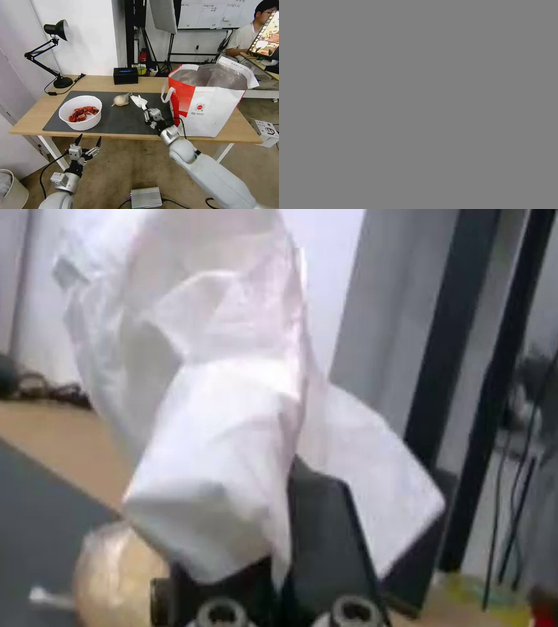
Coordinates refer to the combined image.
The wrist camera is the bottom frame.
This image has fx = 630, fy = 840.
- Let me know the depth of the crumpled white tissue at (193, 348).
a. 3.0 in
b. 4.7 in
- b
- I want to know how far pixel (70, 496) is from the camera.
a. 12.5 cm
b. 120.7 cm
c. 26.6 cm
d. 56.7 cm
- d
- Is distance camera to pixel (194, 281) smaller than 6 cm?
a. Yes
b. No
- b
